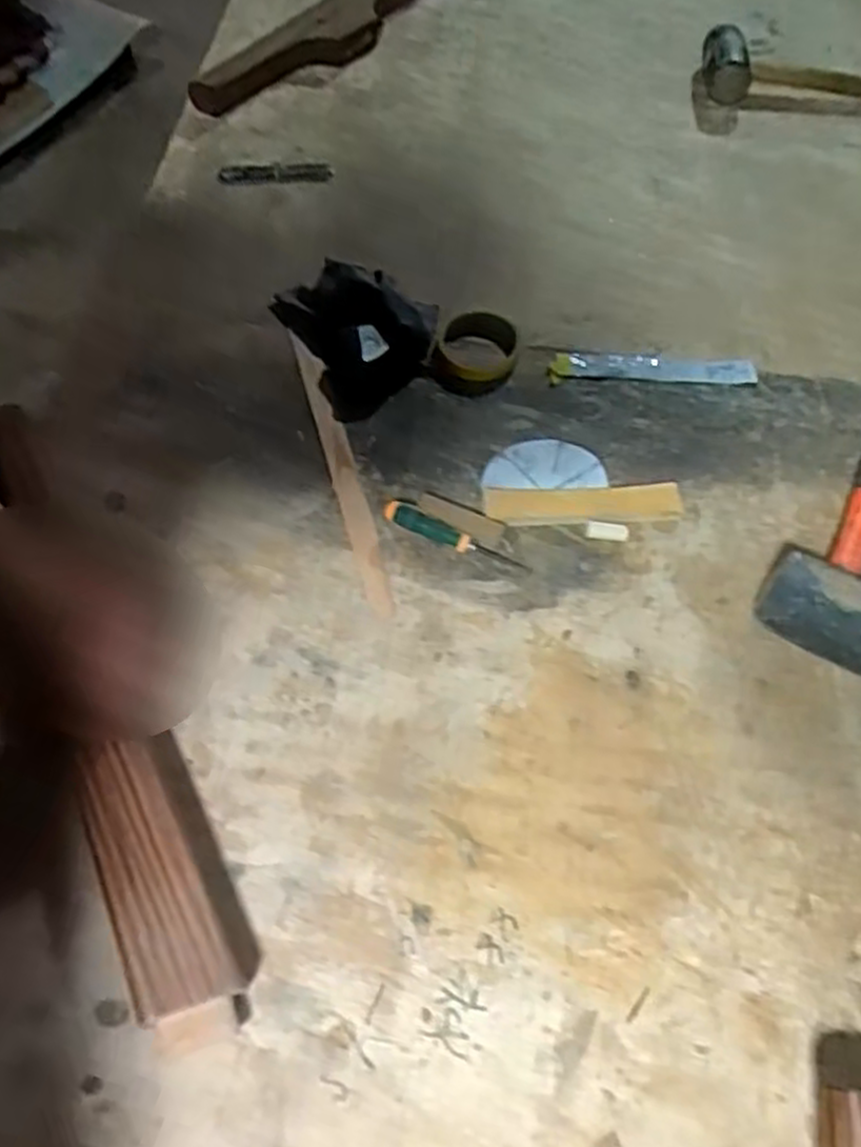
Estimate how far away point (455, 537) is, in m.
0.724
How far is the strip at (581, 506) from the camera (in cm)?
76.1
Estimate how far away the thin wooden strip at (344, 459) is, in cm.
78.7
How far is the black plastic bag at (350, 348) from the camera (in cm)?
85.1
